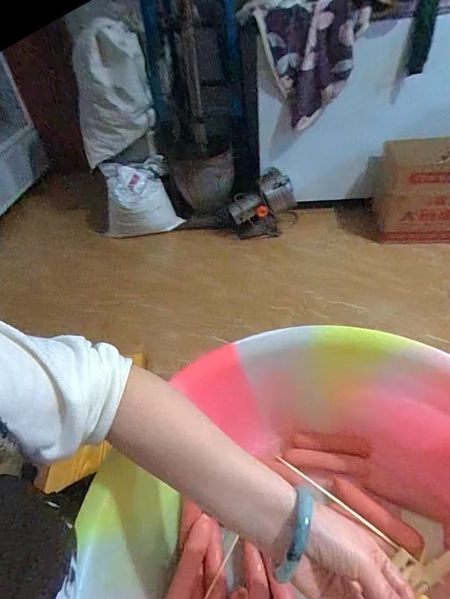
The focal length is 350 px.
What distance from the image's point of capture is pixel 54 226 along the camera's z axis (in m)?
1.926

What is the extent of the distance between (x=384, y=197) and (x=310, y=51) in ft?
2.317

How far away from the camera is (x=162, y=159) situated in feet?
5.543

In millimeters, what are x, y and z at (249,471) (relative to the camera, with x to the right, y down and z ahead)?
(21, 148, 302)

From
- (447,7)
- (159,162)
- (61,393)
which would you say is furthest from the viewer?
(159,162)

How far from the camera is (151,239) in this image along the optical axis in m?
1.854

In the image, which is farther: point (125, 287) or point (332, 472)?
point (125, 287)

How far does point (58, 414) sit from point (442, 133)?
2.202 meters

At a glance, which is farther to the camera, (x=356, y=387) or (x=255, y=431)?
(x=255, y=431)

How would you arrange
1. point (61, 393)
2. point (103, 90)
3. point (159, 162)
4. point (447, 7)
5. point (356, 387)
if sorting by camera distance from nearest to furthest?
point (61, 393) < point (356, 387) < point (447, 7) < point (103, 90) < point (159, 162)

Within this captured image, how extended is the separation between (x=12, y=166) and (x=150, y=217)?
2.697 feet

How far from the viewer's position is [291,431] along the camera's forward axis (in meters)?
0.476

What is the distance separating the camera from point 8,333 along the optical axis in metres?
0.269

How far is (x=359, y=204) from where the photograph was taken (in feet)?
5.662

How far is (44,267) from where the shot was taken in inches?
73.06

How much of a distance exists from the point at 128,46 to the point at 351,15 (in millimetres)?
831

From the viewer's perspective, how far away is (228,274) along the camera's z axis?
62.56 inches

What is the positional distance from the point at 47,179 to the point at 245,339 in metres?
1.932

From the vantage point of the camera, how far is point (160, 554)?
0.399m

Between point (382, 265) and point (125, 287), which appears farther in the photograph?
point (125, 287)

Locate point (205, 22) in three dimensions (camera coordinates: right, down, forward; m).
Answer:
(-0.070, -0.981, 1.246)

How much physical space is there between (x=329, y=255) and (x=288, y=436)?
1.214m

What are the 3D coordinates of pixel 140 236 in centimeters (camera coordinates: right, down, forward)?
(-44.5, -33.2, 185.5)
